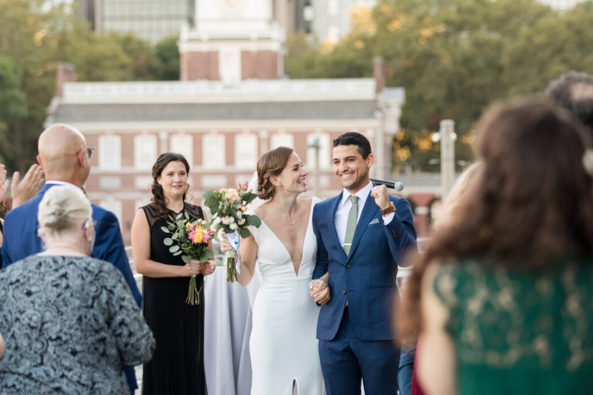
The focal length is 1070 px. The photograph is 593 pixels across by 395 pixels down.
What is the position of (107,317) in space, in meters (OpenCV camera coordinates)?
(-0.73, 0.46, 4.11)

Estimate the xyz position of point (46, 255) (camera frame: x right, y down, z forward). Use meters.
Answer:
(-0.97, 0.22, 4.14)

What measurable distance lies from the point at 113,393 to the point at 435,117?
5706 centimetres

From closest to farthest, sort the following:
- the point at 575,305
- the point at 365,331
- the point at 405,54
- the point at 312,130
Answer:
the point at 575,305 < the point at 365,331 < the point at 312,130 < the point at 405,54

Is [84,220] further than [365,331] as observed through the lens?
No

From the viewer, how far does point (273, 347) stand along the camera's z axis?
623 cm

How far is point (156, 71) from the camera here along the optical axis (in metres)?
70.8

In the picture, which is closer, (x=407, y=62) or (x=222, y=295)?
(x=222, y=295)

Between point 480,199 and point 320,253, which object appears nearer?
point 480,199

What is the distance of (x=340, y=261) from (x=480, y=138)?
2.92 metres

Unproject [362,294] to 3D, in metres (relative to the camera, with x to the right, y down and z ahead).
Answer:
(0.35, 0.52, 5.74)

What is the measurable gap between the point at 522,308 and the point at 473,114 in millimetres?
58234

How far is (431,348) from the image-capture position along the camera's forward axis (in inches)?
119

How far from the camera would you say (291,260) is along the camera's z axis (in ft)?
20.6

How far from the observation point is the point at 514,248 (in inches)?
112

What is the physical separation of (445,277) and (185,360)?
4.09m

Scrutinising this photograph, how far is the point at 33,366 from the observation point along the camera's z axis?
13.4 feet

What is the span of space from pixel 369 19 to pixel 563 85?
2619 inches

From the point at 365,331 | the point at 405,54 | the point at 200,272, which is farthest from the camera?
the point at 405,54

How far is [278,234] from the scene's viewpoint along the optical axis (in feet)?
20.8

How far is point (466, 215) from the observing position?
295 cm

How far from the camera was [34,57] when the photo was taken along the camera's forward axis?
5631 cm

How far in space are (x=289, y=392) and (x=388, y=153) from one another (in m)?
45.9
